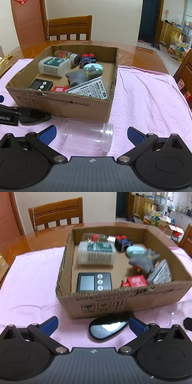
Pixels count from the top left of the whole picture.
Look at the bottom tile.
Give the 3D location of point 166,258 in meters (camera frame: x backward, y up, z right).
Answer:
(-0.235, 0.079, 0.184)

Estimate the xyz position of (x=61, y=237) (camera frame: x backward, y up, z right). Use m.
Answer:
(-0.396, 0.204, -0.139)

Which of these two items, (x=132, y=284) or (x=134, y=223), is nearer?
(x=132, y=284)

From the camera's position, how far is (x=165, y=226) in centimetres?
215.8

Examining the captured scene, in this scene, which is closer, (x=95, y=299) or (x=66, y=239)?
(x=95, y=299)

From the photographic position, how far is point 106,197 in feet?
4.62

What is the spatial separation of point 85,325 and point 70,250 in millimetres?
181

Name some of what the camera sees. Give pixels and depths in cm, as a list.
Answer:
- black lid (108, 328): 17.2 cm

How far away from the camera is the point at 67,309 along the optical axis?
6.25 inches

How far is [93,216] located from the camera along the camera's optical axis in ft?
5.54

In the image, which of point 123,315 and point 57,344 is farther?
point 123,315

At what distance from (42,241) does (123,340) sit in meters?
0.45

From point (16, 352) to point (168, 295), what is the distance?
0.710 ft

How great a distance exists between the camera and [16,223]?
1.35 m

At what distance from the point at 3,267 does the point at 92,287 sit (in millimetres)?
309

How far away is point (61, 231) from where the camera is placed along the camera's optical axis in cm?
44.1

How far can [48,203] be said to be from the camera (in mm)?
1317

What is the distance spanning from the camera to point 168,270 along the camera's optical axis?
0.21 metres
